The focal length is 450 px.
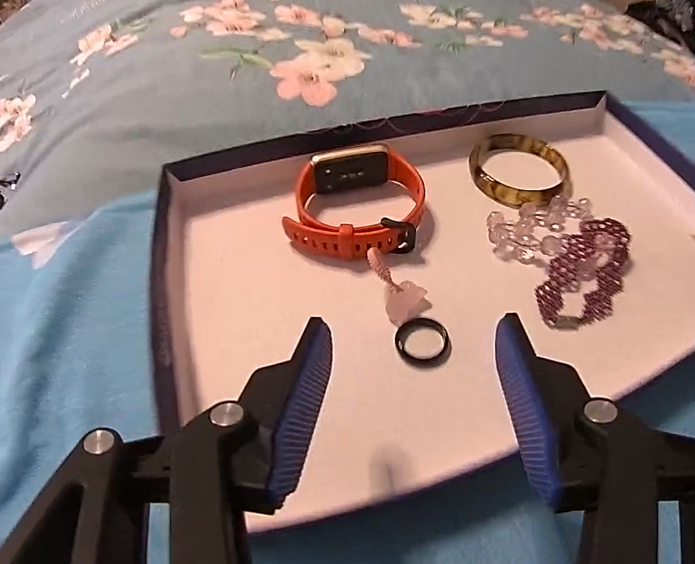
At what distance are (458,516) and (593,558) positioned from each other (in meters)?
0.105

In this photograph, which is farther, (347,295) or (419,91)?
(419,91)

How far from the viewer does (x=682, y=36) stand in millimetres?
1045

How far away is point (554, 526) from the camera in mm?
133

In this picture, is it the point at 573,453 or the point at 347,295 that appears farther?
the point at 347,295

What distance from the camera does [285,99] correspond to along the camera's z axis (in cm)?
41.5

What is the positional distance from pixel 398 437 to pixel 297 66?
1.354ft

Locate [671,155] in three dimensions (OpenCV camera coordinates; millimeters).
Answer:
(202, -74, 222)

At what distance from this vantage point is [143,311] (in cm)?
20.1

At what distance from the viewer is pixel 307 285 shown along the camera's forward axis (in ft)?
0.678

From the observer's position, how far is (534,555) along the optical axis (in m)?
0.128

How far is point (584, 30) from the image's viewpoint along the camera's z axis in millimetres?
626

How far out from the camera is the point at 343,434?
164mm

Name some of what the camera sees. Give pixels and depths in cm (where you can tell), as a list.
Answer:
- blanket [5, 371]
- shallow white tray [232, 312]: 20.0 cm
- small pink charm [404, 301]: 19.3 cm
- yellow-brown bangle [518, 178]
- purple beaded bracelet [587, 272]
- black ring [424, 343]

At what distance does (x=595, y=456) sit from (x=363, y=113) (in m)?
0.401

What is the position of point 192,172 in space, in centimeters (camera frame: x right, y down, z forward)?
(-8.5, -5.6, 23.0)

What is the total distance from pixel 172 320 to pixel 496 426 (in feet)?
0.446
